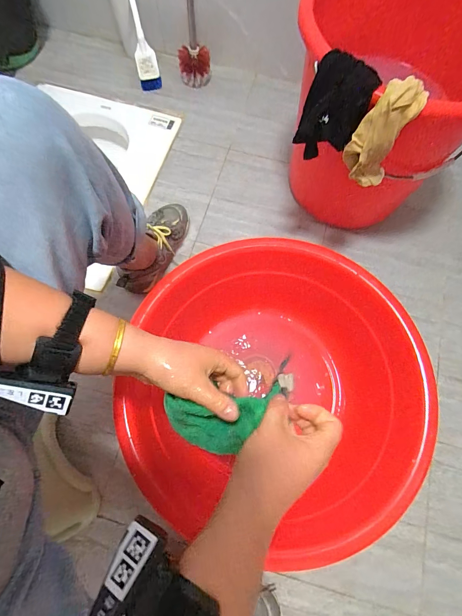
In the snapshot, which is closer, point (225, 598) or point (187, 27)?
point (225, 598)

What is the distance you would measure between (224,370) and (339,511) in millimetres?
289

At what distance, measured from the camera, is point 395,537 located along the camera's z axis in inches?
21.26

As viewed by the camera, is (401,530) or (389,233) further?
(389,233)

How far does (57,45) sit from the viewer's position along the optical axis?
88.8cm

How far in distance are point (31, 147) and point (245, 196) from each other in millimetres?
575

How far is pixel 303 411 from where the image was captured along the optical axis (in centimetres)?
29.1

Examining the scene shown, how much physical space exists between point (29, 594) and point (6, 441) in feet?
0.445

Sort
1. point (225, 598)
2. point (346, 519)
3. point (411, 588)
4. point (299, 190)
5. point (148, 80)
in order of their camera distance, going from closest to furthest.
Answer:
point (225, 598)
point (346, 519)
point (411, 588)
point (299, 190)
point (148, 80)

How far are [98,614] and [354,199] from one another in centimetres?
75.1

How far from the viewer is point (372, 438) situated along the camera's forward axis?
1.612ft

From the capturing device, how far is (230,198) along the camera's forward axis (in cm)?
77.8

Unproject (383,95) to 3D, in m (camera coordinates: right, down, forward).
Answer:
(0.207, -0.289, 0.428)

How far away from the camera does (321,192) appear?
2.305 feet

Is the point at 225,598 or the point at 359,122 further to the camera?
the point at 359,122

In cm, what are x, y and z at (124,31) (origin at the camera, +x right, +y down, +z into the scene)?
(-28.8, -75.0, 87.6)

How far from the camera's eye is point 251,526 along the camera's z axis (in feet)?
0.684

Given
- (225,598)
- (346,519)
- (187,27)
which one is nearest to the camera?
(225,598)

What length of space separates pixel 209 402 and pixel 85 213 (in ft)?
0.750

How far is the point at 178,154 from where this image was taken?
0.822m

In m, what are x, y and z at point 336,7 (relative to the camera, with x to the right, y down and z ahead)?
(0.182, -0.518, 0.549)

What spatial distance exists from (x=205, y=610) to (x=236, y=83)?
1.055 metres

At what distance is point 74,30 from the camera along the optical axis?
897 mm
